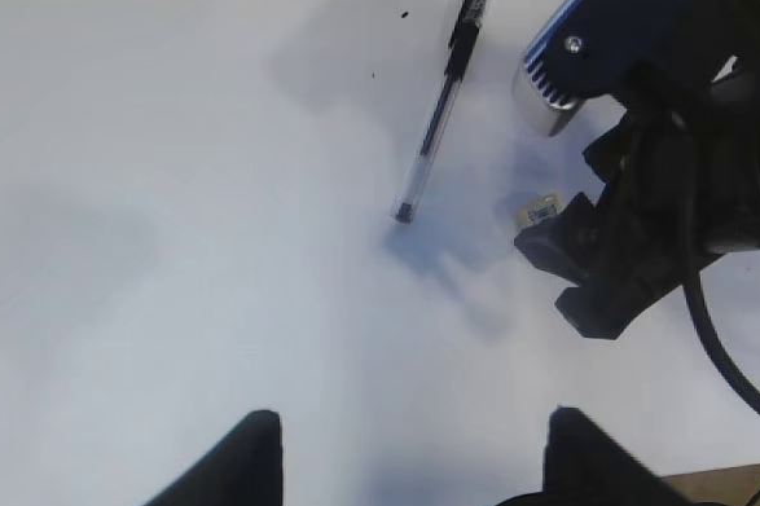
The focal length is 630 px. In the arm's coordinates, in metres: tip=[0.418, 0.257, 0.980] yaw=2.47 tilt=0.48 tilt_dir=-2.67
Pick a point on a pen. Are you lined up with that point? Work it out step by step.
Pen: pixel (468, 29)
Where the gripper would land: (322, 375)
Error right in the picture: about 0.074 m
Error up in the picture: about 0.184 m
Picture right, in the arm's axes = (cos(yaw), sin(yaw)) = (cos(2.47), sin(2.47)) = (-0.783, 0.622)
Picture up, in the arm's axes = (-sin(yaw), cos(yaw)) = (-0.622, -0.783)
Move = error right * picture right + error up * picture up = 0.074 * (-0.783, 0.622) + 0.184 * (-0.622, -0.783) = (-0.172, -0.098) m
Goal = tip + move = (0.418, 0.257) + (-0.172, -0.098) = (0.246, 0.159) m
Length of the move = sqrt((-0.172)^2 + (-0.098)^2) = 0.198 m
Lined up (within 0.02 m)? 0.198 >= 0.02, so no
